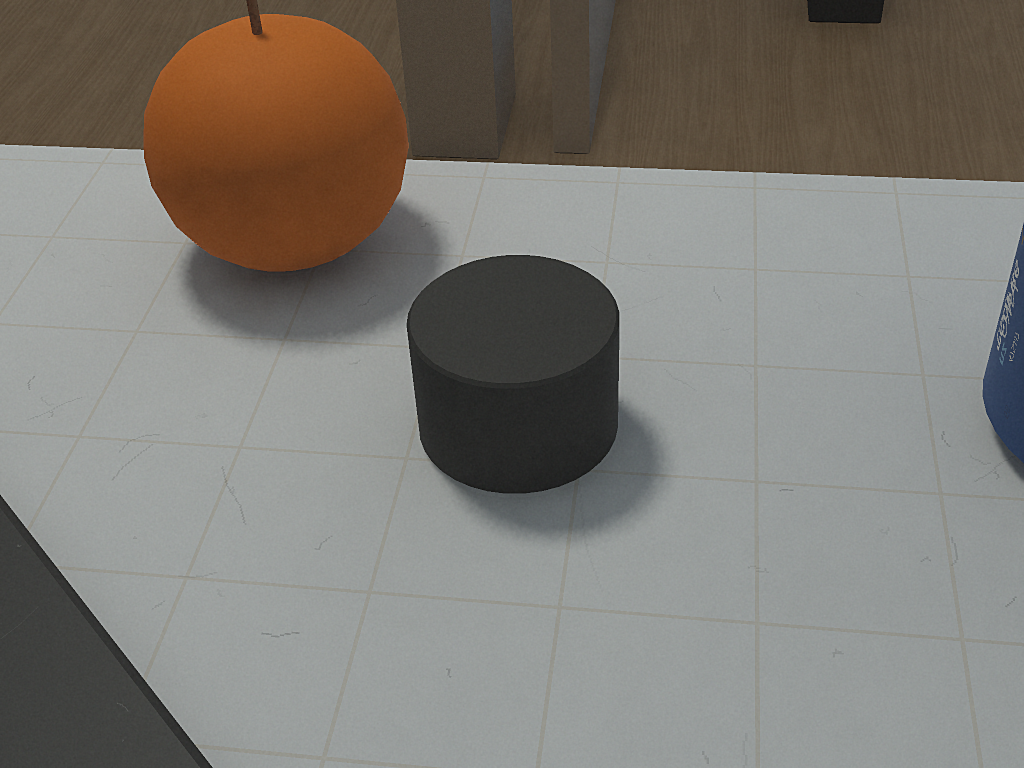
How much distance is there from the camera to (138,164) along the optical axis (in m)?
0.393

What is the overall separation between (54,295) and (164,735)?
0.156 m

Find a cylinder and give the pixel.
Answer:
(515, 372)

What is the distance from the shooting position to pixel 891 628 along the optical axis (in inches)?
9.97

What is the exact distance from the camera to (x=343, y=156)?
0.313 m

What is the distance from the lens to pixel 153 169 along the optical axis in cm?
32.2

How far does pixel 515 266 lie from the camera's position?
29.3cm

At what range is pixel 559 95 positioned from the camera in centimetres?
179.3

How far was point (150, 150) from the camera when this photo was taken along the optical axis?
1.056 feet

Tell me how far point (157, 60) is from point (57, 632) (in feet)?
6.614

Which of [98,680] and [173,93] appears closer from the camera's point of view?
[98,680]

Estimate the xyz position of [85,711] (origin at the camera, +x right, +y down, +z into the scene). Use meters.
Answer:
(-0.075, 0.058, 0.232)

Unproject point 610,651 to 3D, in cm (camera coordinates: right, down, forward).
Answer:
(1.9, 5.1, 25.2)

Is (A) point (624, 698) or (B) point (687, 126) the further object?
(B) point (687, 126)

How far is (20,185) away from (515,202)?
0.480ft

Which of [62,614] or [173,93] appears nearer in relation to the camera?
[62,614]

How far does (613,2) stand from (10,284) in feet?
6.312

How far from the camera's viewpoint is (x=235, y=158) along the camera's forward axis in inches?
12.09
